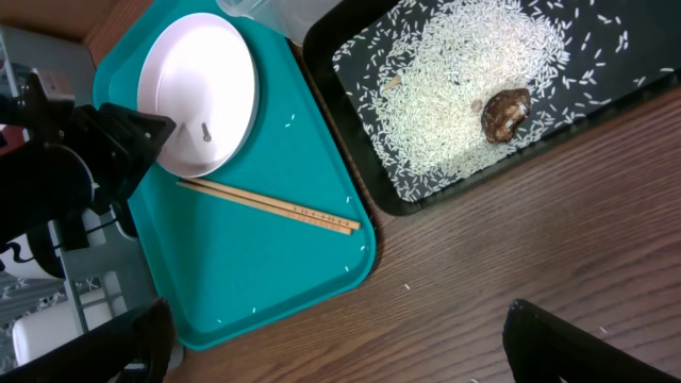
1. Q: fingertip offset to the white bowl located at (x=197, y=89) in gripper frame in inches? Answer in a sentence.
I can touch the white bowl located at (x=197, y=89) with my fingertips by moving 6.7 inches to the left, 0.4 inches up and 13.8 inches forward.
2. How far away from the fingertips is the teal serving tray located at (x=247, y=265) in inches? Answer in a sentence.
The distance from the fingertips to the teal serving tray located at (x=247, y=265) is 12.5 inches.
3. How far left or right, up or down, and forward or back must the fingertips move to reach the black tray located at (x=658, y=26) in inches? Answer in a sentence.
Your fingertips get to the black tray located at (x=658, y=26) if you move the hand 8.5 inches to the right, 3.0 inches up and 7.4 inches forward.
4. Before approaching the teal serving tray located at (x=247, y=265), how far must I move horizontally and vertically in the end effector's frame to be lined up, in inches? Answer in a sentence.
Move the gripper 4.1 inches to the left and 6.6 inches down.
